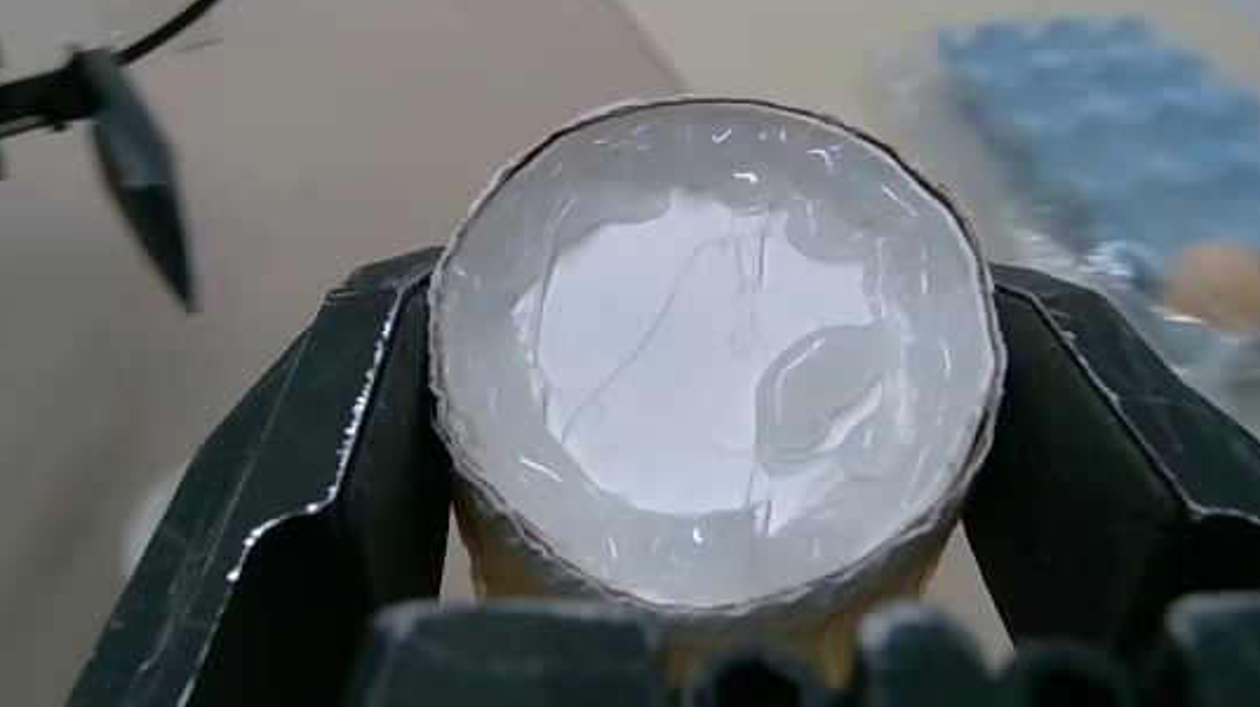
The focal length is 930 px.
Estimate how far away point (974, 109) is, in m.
0.472
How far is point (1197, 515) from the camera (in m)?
0.059
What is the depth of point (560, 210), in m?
0.090
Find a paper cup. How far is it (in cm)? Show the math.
Pixel: (718, 348)
Edge pixels: (435, 275), (972, 475)
Span in pixels = √((972 - 435)² + (475 - 275)²) = 573 px
True span ≈ 4.8 cm
Distance from the camera = focal length · true span / span in pixels = 930 · 4.8 / 573 = 7.8 cm
